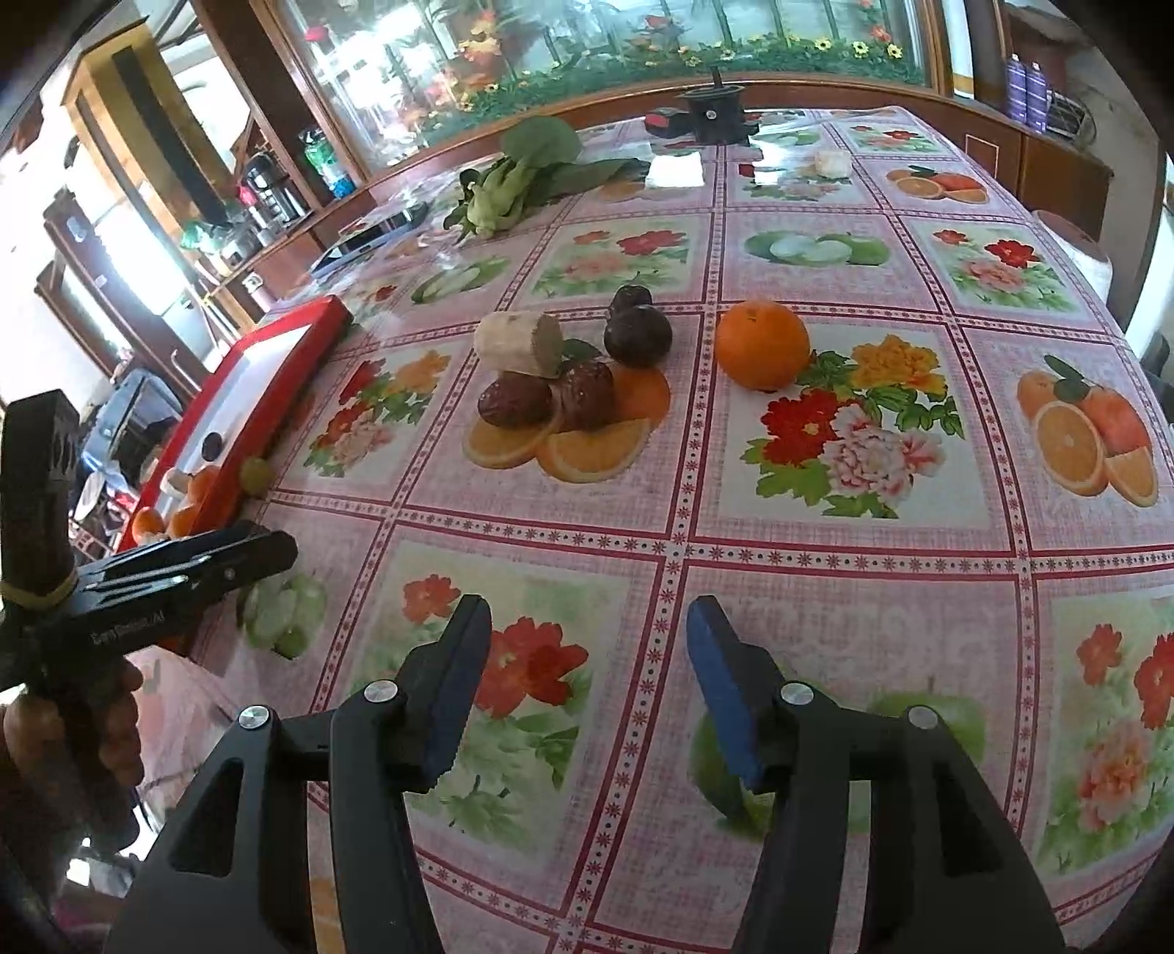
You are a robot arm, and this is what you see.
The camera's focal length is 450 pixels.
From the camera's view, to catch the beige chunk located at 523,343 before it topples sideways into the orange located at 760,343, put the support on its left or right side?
Right.
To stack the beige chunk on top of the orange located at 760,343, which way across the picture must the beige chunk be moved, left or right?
Right.
